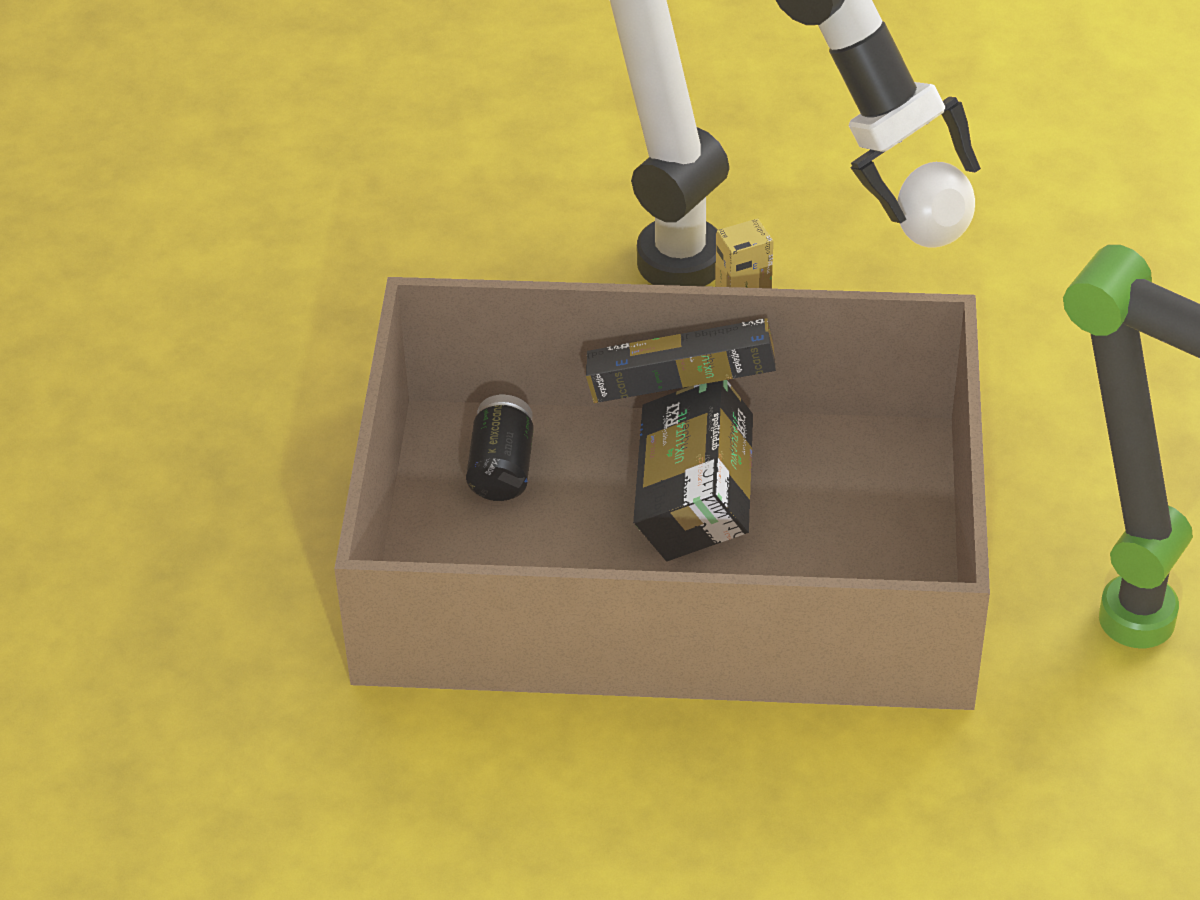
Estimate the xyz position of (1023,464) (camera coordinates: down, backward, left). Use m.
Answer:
(0.015, -2.726, -0.440)

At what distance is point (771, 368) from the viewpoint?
265.6cm

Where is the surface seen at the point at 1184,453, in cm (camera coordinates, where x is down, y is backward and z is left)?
(0.4, -273.2, -60.9)

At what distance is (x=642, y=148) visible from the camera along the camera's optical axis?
3095mm

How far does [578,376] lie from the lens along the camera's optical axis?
9.063 ft

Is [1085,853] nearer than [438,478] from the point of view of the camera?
Yes

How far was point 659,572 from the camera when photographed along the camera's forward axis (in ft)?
7.893

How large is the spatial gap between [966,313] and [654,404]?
33.2 cm

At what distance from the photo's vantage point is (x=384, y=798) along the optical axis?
244.4 cm

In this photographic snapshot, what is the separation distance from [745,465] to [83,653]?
68.3 cm

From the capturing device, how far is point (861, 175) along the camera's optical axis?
258.7 cm

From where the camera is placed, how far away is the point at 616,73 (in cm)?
319.5

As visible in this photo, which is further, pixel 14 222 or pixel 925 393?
pixel 14 222

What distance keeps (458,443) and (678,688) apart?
41.0 cm

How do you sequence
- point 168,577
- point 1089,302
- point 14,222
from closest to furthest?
1. point 1089,302
2. point 168,577
3. point 14,222

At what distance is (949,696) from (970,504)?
7.22 inches

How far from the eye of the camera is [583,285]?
2679 mm
